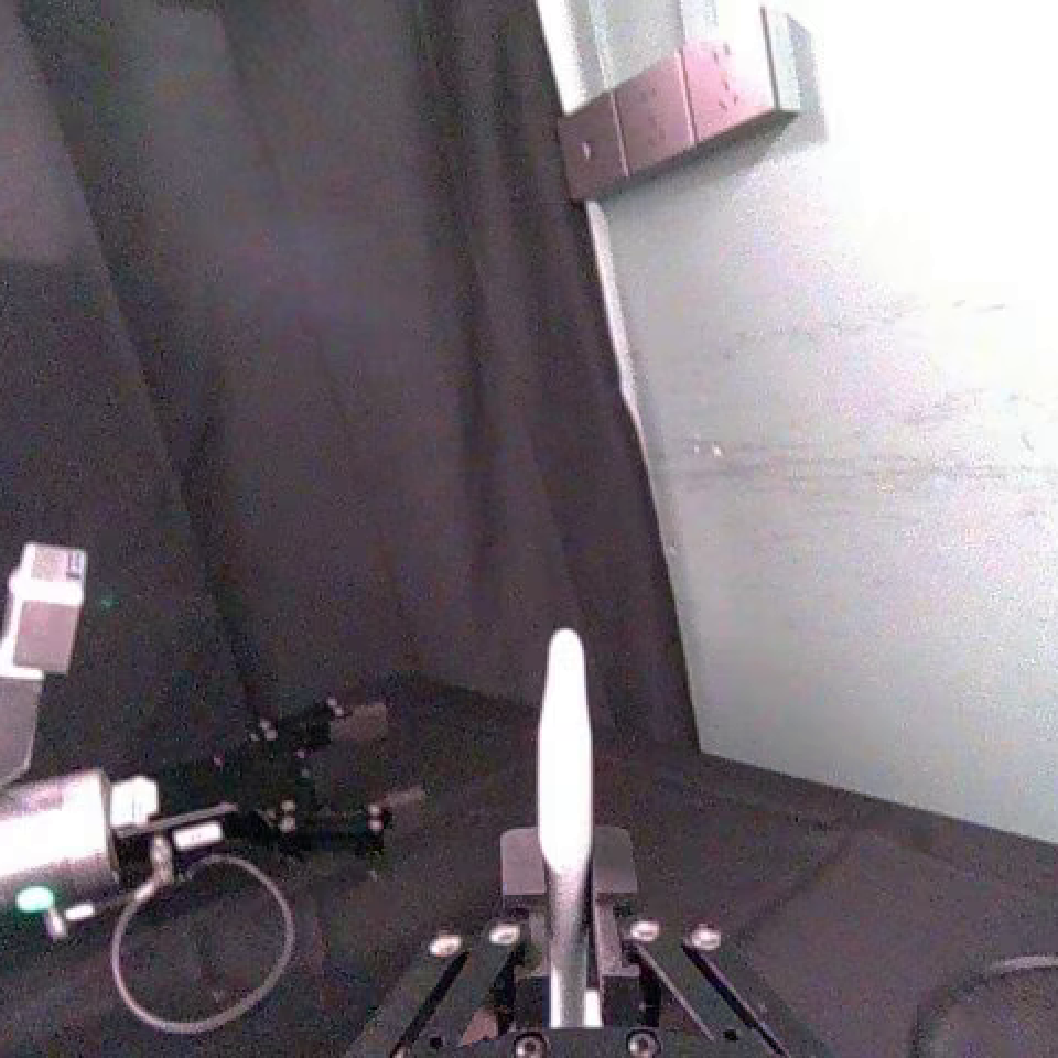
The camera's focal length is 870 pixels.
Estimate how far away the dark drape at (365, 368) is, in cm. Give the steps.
Real span ≈ 47.7 cm
Endpoints: (160, 416), (600, 314)
Span in pixels = √((600 − 160)² + (416 − 314)²) = 452 px
Distance from the camera = focal length × real span / span in pixels = 870 × 47.7 / 452 = 91.8 cm
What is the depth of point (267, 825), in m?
0.425
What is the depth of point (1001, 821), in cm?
79.3
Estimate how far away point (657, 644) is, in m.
1.011
